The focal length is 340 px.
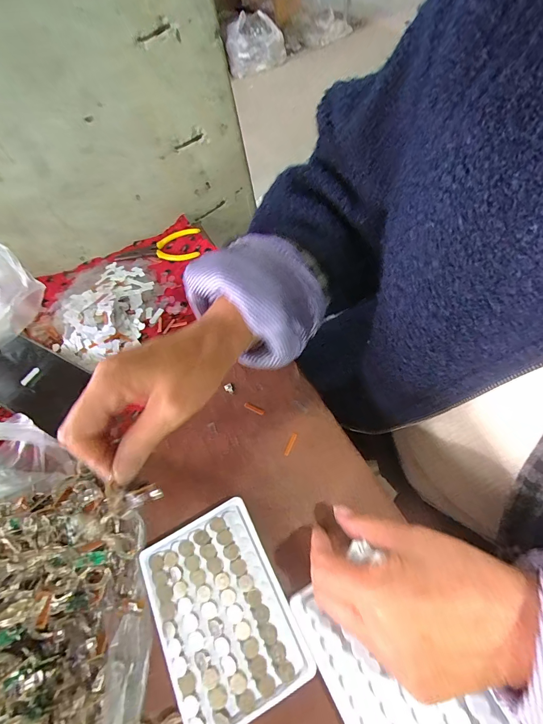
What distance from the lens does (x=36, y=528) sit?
288 mm

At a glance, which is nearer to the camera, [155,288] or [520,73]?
[520,73]

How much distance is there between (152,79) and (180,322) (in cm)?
27.2

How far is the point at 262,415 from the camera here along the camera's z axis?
0.34 m

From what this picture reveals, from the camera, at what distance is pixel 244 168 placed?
0.52 meters

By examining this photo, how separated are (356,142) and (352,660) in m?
0.39

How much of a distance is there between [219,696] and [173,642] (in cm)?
4.7

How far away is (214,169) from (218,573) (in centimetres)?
49.9

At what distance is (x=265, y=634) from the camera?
0.788 feet

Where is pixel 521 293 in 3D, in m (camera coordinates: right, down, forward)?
(0.148, -0.040, 0.198)

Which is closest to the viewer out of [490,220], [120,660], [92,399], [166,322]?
[490,220]

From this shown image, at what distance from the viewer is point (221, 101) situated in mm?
438

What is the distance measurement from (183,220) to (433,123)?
39.1cm

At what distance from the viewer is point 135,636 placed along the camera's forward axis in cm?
26.3

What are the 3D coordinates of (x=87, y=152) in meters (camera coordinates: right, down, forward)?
(-0.215, -0.245, 0.392)

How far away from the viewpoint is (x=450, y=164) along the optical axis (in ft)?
0.60

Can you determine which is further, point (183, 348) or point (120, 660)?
point (120, 660)

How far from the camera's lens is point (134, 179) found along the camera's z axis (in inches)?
17.22

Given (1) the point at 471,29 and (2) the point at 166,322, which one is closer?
(1) the point at 471,29

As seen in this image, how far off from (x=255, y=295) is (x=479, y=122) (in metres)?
0.15

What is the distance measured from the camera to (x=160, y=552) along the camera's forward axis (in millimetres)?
282

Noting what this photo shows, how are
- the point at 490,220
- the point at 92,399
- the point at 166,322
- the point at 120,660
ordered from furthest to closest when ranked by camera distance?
1. the point at 166,322
2. the point at 120,660
3. the point at 92,399
4. the point at 490,220

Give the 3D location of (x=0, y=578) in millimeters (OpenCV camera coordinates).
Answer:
(-210, 168, 259)
